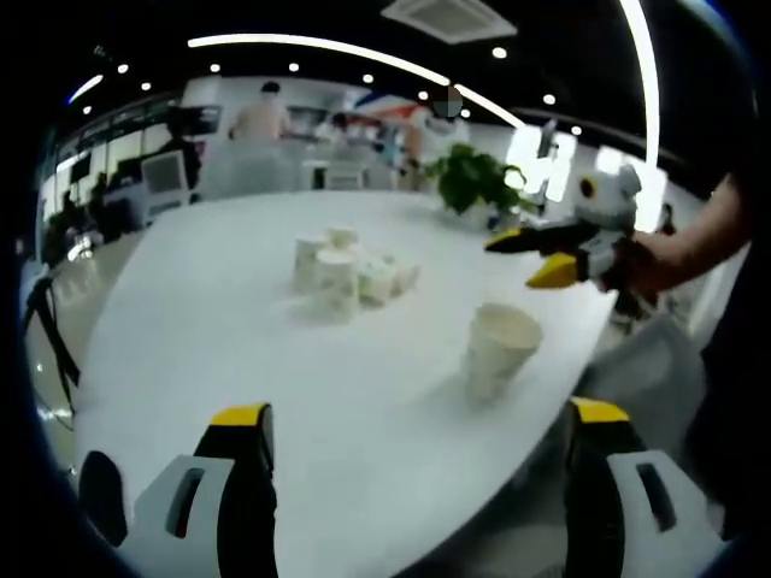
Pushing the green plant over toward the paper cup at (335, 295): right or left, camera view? Left.
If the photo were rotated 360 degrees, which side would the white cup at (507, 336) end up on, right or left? Right.
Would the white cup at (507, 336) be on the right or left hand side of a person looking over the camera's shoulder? Right.
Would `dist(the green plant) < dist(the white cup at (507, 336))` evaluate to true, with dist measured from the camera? No.
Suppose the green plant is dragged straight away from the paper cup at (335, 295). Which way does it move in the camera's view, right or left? Right.
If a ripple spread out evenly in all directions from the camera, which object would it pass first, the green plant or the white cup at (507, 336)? The white cup.
